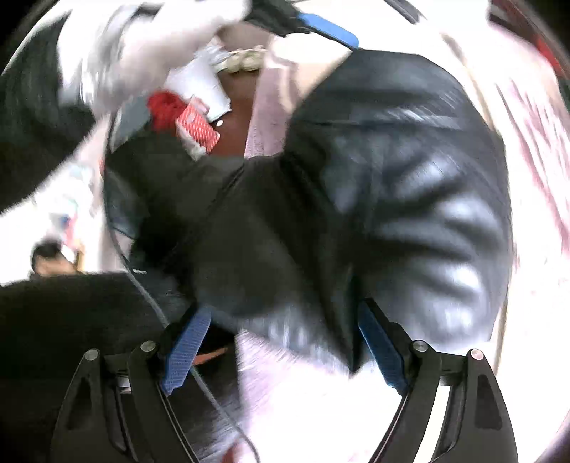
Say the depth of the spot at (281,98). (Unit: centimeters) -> 30.1 cm
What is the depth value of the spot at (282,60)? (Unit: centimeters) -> 32.9 cm
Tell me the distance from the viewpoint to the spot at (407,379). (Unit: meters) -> 0.055 m
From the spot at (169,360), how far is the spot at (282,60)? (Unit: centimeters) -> 48.9 cm
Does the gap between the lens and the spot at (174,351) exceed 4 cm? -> yes
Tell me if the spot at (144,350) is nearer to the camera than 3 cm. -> no
